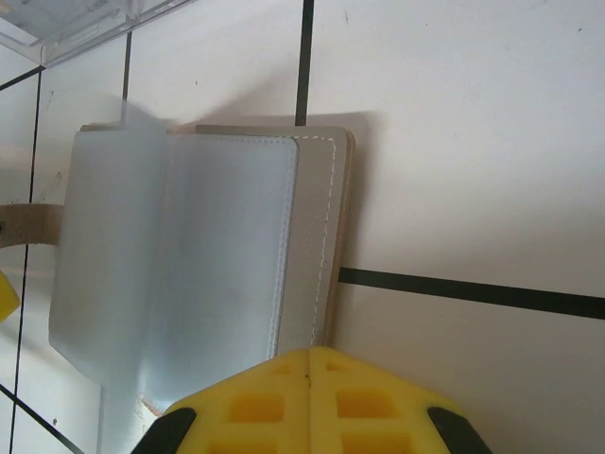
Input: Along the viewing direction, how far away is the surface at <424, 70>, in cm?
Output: 8.8 cm.
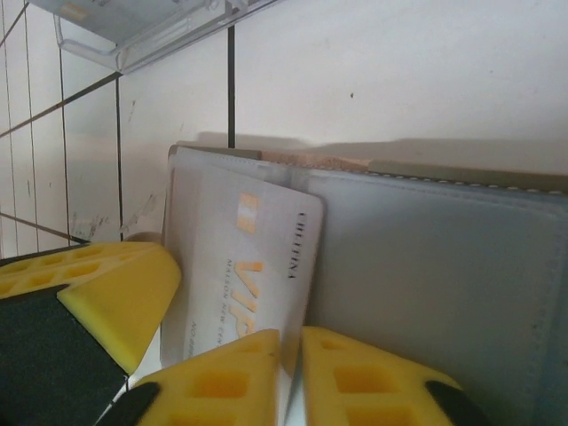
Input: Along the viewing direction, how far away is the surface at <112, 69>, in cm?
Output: 19.3 cm.
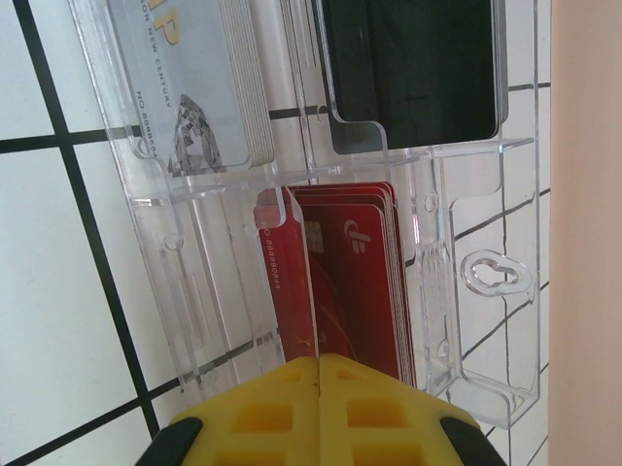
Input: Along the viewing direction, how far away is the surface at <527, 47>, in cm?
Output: 31.8 cm.
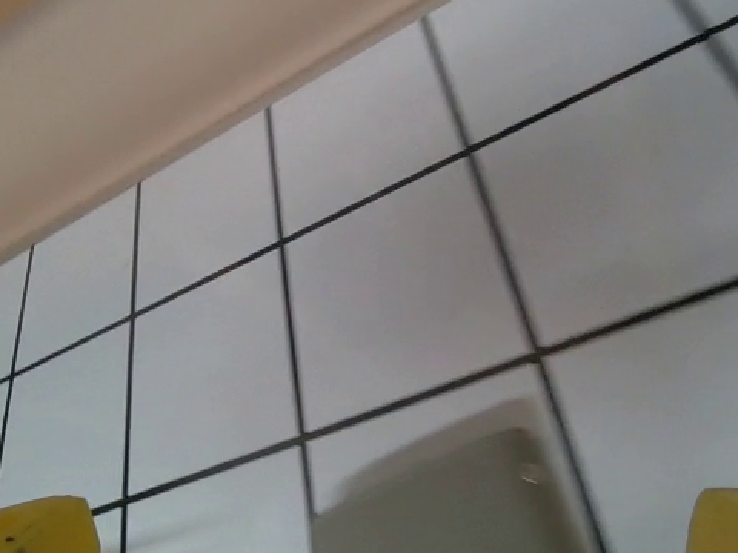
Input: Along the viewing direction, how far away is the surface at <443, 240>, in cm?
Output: 25.2 cm.
